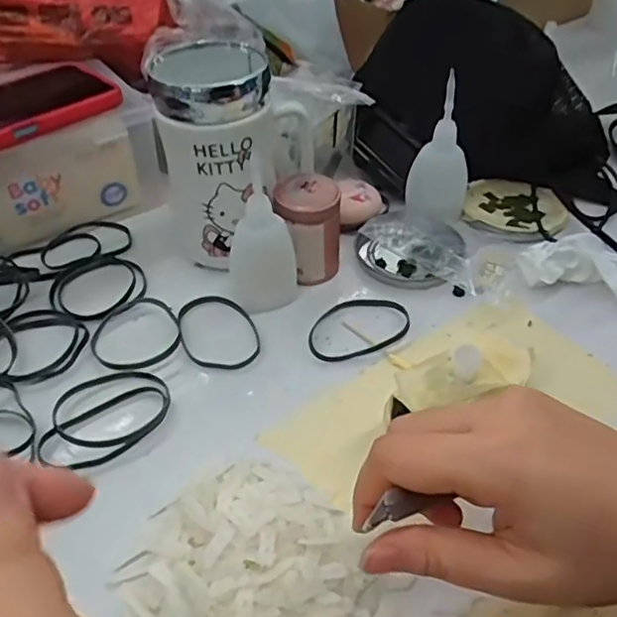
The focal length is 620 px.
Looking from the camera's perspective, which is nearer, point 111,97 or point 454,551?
point 454,551

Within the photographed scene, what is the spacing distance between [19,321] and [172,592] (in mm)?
224

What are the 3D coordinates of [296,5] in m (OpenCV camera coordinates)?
(-0.011, -0.265, 0.542)

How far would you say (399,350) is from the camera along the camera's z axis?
39.2 cm

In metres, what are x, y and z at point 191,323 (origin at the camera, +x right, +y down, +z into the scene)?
(-0.077, 0.010, 0.410)

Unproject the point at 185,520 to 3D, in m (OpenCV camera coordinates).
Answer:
(-0.059, 0.102, 0.300)

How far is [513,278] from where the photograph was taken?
43.5cm

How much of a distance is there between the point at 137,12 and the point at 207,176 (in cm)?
22.2

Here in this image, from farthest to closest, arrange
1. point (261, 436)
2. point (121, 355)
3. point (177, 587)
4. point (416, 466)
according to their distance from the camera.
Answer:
point (121, 355) > point (261, 436) > point (177, 587) > point (416, 466)

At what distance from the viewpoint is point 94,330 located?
1.339 feet

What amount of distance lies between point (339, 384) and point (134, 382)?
123mm

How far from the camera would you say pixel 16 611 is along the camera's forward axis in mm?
132

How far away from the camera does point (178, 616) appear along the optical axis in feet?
0.882

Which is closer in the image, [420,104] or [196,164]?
[196,164]

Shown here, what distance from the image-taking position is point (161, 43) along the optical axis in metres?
0.453

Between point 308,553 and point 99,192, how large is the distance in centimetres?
32.7

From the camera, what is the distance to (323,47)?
57.4cm

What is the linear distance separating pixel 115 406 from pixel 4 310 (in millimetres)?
121

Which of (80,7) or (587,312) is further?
(80,7)

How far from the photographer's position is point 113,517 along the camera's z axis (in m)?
0.313

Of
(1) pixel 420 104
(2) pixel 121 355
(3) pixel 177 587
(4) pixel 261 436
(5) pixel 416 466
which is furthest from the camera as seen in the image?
(1) pixel 420 104

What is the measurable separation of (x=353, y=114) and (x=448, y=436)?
13.61 inches

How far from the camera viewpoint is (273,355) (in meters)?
0.393
